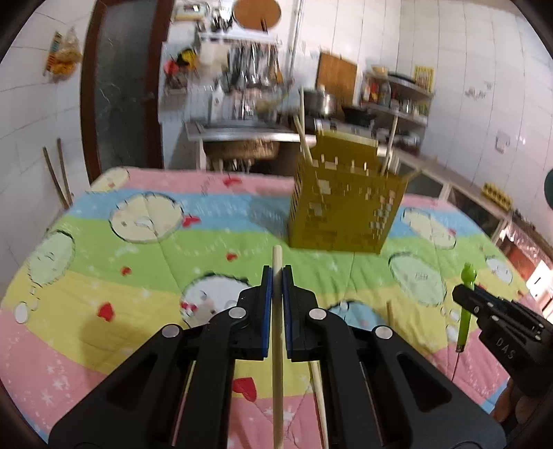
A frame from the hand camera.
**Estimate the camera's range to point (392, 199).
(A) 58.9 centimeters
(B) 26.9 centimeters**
B

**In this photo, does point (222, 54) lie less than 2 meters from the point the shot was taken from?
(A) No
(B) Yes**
B

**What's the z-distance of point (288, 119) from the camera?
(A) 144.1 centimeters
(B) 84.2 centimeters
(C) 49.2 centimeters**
A

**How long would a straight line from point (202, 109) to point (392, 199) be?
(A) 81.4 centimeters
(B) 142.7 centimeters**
B

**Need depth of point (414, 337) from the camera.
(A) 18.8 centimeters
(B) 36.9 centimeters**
A

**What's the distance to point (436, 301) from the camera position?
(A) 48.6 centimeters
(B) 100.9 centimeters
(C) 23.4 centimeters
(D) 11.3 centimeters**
C

